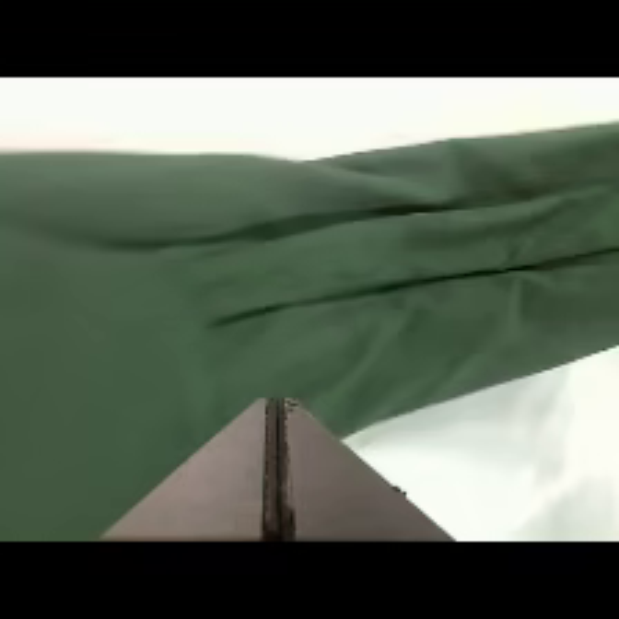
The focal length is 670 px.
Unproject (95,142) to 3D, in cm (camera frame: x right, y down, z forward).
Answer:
(-8.7, -8.0, 29.8)

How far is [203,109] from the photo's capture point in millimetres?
333

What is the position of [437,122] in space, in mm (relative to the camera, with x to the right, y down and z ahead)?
(97, -129, 432)

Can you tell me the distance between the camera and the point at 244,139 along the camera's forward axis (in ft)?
1.134

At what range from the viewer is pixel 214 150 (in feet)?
1.093

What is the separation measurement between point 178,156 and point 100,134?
1.46 inches

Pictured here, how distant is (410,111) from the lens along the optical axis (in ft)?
1.379

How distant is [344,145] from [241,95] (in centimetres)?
7.2

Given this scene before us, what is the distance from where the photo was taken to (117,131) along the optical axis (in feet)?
1.000

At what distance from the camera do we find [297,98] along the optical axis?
1.213 feet

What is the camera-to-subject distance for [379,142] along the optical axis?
1.334ft

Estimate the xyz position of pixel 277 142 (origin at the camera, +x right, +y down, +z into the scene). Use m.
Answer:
(-0.006, -0.096, 0.359)

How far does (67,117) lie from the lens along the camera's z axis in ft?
0.957

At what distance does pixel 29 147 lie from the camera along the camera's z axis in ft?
0.925
